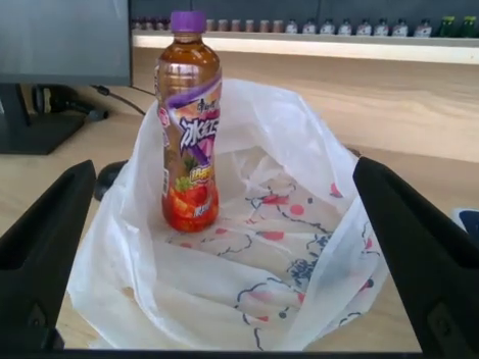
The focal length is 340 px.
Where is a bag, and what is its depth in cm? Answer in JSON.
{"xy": [252, 285], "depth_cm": 30.7}
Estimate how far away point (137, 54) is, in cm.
66.0
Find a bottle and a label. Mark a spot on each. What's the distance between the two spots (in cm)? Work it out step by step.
Bottle: at (187, 71), depth ≈ 30.0 cm
Label: at (189, 110), depth ≈ 31.0 cm
Gap in the image plane ≈ 3.3 cm
Depth gap = 31.0 − 30.0 = 1.0 cm
Straight-line distance = √(gap in the image plane² + depth gap²) = √(3.3² + 1.0²) = 3.4 cm
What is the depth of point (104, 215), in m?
0.31
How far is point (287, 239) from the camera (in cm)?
36.5
